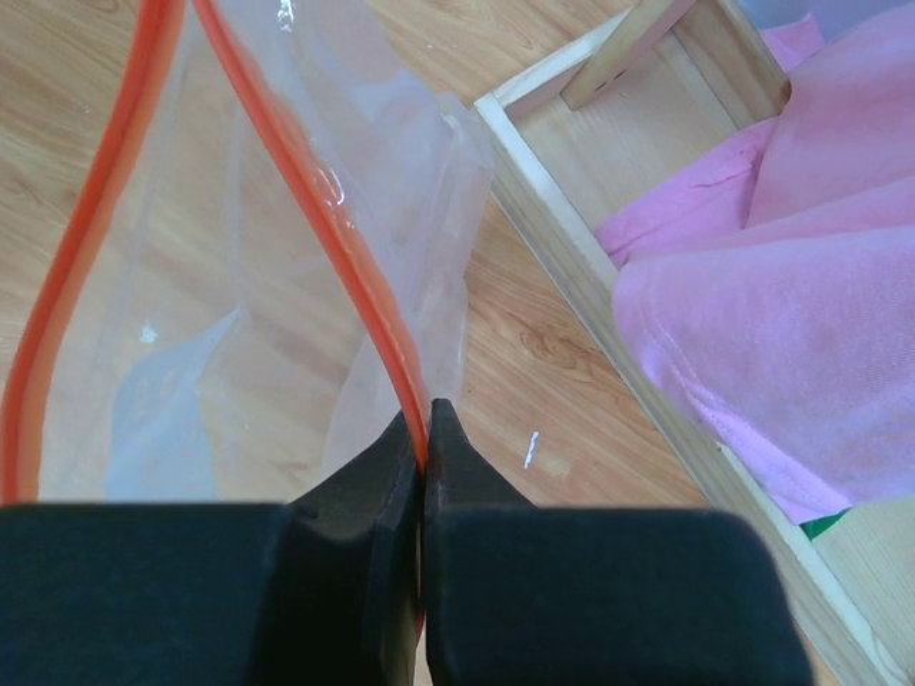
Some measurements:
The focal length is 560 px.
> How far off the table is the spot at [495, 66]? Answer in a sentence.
Its height is 0 mm.
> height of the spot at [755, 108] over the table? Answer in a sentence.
Its height is 29 mm.
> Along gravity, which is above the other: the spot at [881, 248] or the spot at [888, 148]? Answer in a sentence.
It's the spot at [881, 248].
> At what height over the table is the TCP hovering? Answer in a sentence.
The drop is 214 mm.
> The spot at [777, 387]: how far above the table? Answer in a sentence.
Its height is 225 mm.
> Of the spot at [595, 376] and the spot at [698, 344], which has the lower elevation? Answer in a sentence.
The spot at [595, 376] is lower.
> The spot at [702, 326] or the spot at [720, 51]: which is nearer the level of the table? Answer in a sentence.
The spot at [720, 51] is lower.
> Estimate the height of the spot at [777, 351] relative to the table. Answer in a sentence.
It's 232 mm up.
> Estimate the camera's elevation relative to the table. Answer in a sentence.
The camera is at 361 mm.
